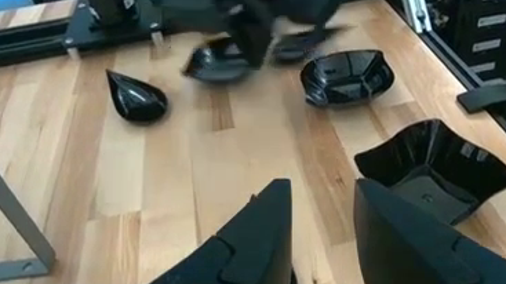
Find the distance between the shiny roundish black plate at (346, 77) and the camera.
Roughly 43.8 centimetres from the viewpoint.
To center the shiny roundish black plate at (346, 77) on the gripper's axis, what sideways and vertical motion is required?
It's 5.0 centimetres right and 5.1 centimetres down in the gripper's frame.
